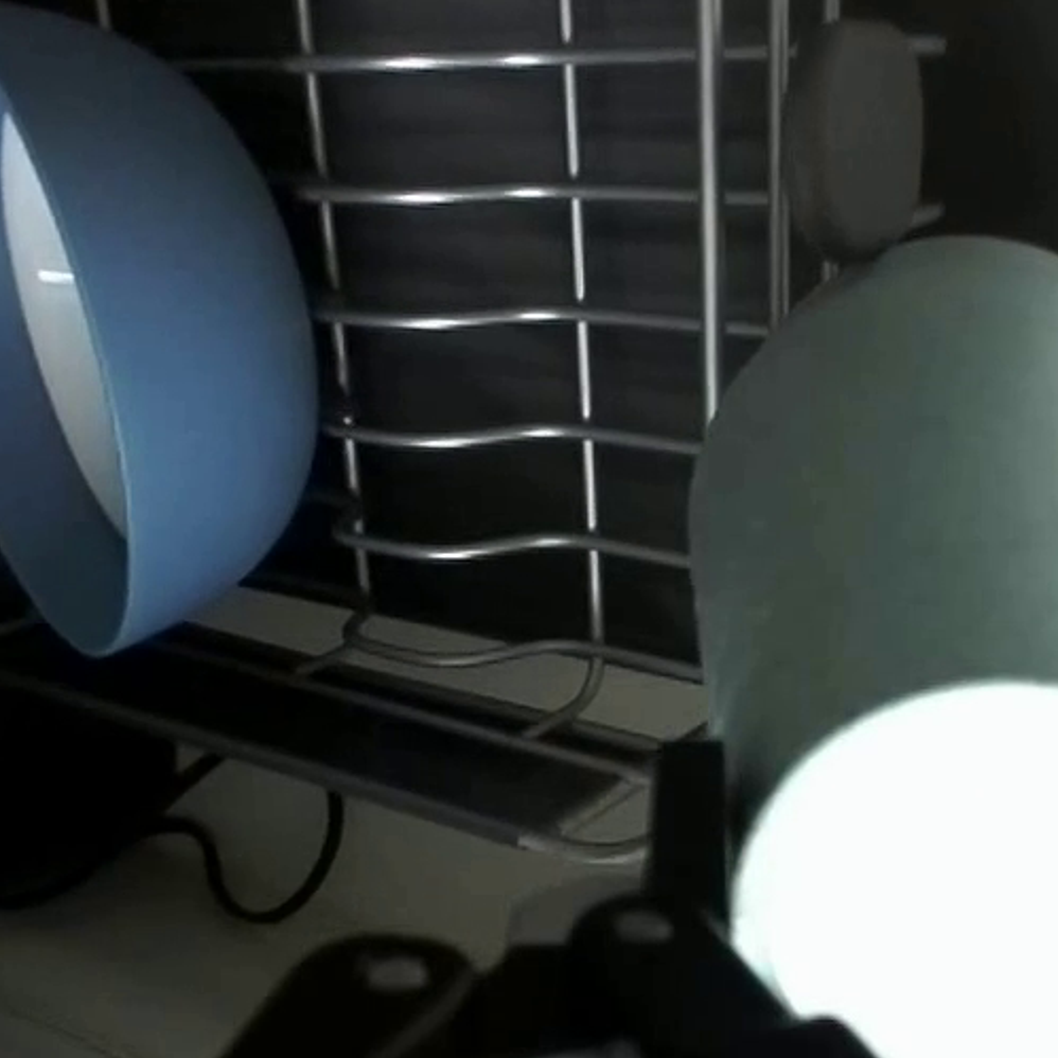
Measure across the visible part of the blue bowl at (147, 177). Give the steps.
Actual size ~ 15.4 cm
Opposite edges: (7, 5), (206, 600)
Apparent size = sqrt((206 - 7)**2 + (600 - 5)**2) = 627 px
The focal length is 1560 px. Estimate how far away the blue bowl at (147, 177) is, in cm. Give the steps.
Depth = focal length * actual size / apparent size = 1560 * 15.4 / 627 = 38.3 cm
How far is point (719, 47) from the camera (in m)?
0.35
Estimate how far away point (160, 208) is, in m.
0.38
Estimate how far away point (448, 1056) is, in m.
0.11
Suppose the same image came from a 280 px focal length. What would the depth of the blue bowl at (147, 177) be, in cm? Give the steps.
Depth = focal length * actual size / apparent size = 280 * 15.4 / 627 = 6.9 cm
